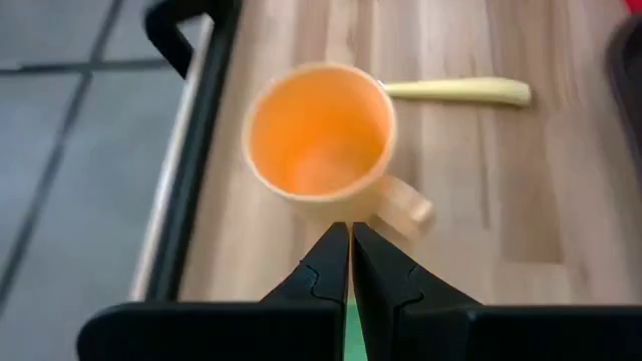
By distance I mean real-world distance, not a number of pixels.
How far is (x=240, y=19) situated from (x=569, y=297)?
1.250ft

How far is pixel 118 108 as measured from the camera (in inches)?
60.54

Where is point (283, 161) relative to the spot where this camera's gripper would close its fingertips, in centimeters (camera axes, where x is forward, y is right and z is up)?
(12.2, -3.9, 3.4)

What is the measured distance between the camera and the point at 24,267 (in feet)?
4.427

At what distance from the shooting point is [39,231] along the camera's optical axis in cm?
139.6

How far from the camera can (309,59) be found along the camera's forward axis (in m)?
0.313

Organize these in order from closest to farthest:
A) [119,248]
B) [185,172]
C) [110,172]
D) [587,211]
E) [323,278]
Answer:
[323,278]
[587,211]
[185,172]
[119,248]
[110,172]

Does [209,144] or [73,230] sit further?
[73,230]

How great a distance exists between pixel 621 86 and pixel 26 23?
2.891 m

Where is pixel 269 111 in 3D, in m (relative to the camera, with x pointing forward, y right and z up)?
(0.198, -0.033, 0.044)

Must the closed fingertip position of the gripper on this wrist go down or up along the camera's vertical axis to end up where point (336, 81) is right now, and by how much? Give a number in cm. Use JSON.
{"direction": "up", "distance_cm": 8.0}

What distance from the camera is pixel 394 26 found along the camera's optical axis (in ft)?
1.007

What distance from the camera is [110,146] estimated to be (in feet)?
4.787

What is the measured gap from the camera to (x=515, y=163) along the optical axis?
240 mm

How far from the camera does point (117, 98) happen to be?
1.565 meters

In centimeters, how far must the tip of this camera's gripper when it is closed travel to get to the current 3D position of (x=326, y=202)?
5.7

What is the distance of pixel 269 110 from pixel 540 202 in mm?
197

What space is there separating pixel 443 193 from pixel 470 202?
0.78 inches

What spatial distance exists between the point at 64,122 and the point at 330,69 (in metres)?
1.920

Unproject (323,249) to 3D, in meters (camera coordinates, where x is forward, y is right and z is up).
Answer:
(0.083, 0.000, -0.017)

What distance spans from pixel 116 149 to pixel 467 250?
1.605 m

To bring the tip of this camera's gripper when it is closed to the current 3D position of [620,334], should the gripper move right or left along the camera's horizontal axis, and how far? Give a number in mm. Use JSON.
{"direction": "right", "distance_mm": 22}

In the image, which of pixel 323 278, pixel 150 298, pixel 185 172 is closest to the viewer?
pixel 323 278

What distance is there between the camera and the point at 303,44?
0.321 metres

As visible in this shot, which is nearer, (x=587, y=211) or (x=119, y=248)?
(x=587, y=211)

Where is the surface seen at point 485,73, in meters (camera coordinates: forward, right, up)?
(0.271, 0.136, 0.092)
